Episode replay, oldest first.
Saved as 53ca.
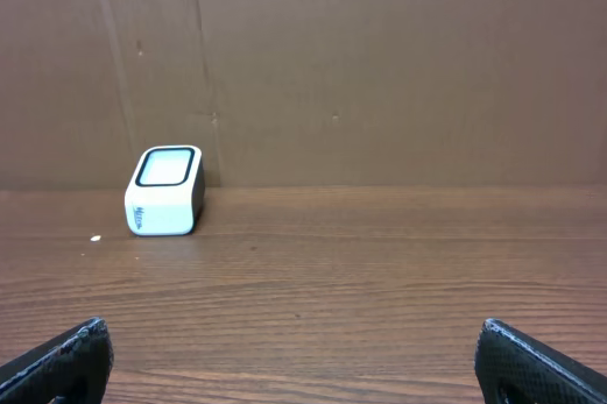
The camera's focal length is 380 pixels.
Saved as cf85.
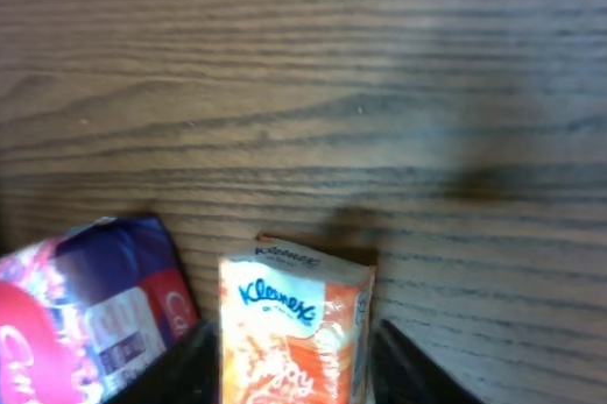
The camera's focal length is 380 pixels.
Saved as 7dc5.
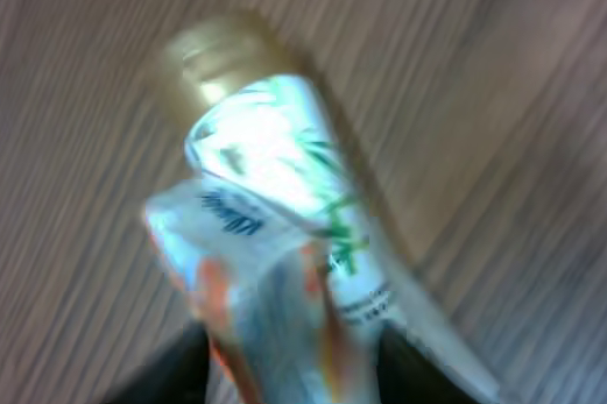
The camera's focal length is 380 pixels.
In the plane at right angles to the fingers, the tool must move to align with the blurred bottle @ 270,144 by 0.7 centimeters left and 3.5 centimeters up.
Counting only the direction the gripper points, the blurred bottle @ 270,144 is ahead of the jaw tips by 5.2 centimeters.
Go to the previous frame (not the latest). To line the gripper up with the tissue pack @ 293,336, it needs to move 0.1 centimeters right.
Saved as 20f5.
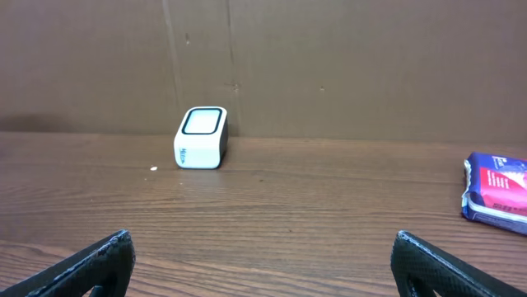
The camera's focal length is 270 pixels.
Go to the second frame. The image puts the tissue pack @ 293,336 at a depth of 12.4 centimeters.
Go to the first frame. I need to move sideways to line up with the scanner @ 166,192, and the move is 16.7 centimeters left.
